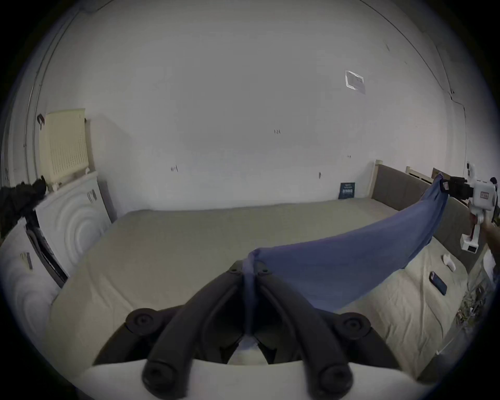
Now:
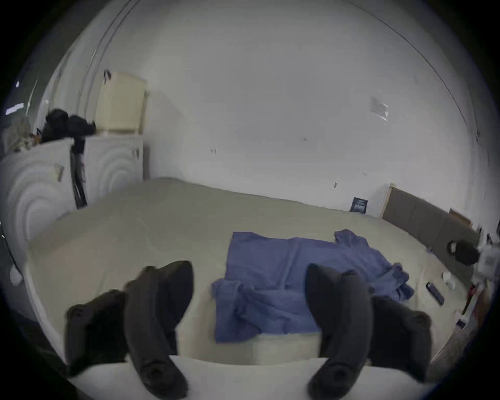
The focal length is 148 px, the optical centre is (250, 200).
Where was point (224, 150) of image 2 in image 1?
[186, 166]
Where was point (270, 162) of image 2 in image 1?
[243, 167]
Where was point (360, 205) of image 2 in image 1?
[347, 189]
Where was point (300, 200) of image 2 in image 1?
[285, 200]
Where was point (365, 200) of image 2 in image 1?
[352, 183]
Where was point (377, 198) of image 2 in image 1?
[364, 178]
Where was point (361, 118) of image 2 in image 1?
[337, 95]
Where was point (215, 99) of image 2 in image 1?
[162, 106]
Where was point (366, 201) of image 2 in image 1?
[353, 184]
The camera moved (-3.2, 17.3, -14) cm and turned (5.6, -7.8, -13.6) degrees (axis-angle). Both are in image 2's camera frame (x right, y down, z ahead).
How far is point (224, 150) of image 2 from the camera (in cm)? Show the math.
Match in image 1: (186, 166)
Lens distortion: small
Without the rotation = (186, 166) rotated by (-5.6, 7.8, 13.6) degrees = (217, 171)
Shift in y = 171 - 150 = 21 px
Pixels from centre = 171 - 200 = -29 px
Depth = (focal length * move down - pixels from centre * move ahead) / shift = (148 * 17.3 - (-29) * (-14)) / 21 = (2560.4 - 406) / 21 = 2154.4 / 21 = 102.6 cm
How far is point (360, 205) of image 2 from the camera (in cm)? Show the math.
Match in image 1: (347, 189)
Lens distortion: too large to triangulate
Depth ≈ 107.9 cm
